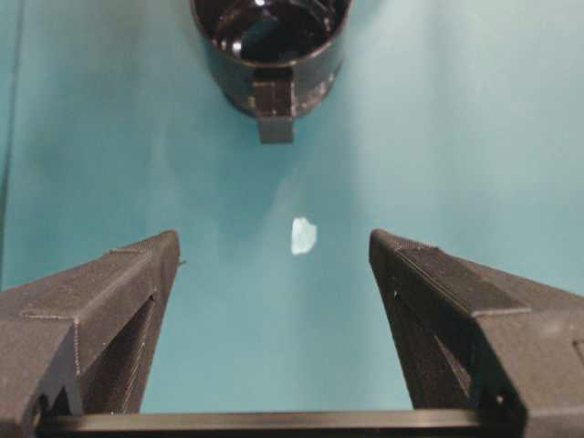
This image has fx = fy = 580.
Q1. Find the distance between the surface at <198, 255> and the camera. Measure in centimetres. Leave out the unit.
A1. 29

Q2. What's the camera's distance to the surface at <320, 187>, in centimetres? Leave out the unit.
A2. 30

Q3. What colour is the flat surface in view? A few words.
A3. Pale teal blue

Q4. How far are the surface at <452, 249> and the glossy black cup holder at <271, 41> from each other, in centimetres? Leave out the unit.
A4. 14

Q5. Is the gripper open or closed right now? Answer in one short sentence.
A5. The gripper is open.

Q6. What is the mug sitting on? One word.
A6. Table

